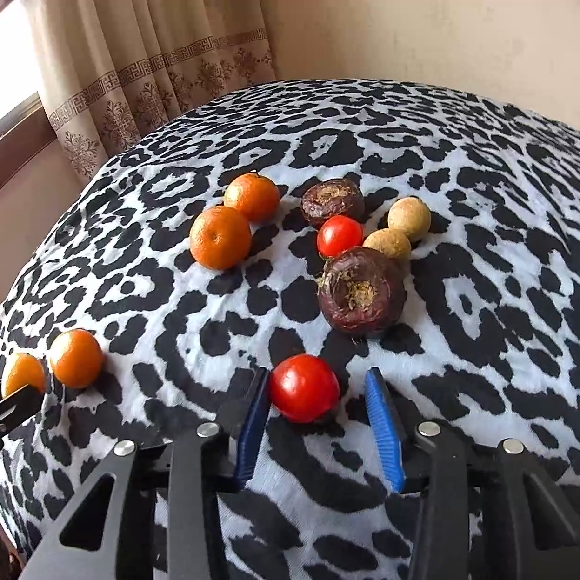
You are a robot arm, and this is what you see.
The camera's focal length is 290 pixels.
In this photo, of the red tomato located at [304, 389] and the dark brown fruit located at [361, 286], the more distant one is the dark brown fruit.
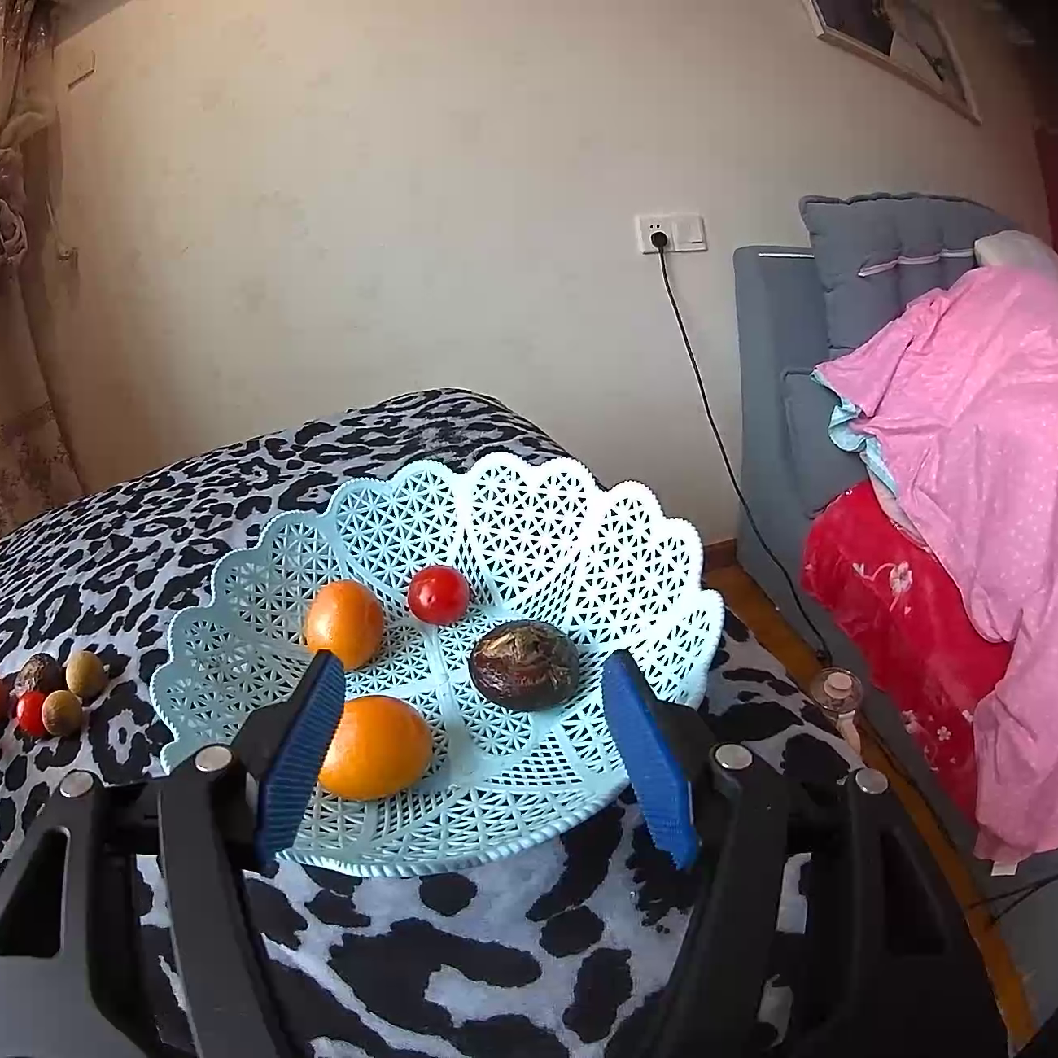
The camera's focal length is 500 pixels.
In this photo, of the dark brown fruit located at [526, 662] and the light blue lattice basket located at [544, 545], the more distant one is the light blue lattice basket.
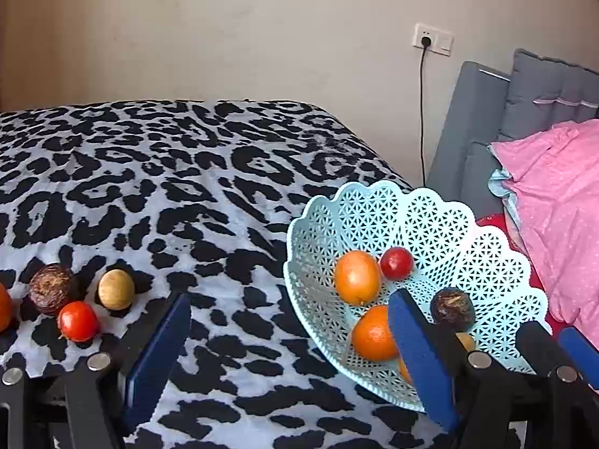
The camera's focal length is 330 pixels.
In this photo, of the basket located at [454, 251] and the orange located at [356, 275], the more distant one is the basket.
